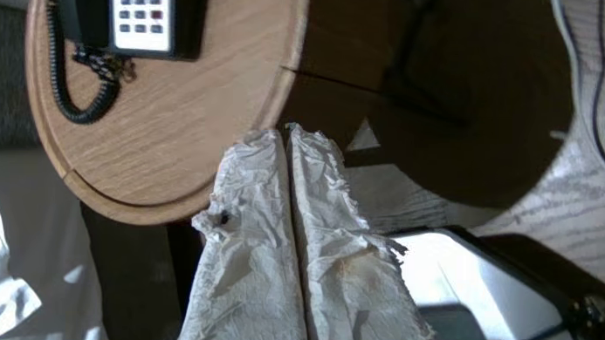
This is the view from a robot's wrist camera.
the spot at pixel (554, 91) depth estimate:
909mm.
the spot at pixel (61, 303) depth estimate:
918mm.
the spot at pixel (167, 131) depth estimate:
532mm.
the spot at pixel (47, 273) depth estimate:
909mm.
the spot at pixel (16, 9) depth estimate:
949mm.
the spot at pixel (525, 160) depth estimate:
933mm.
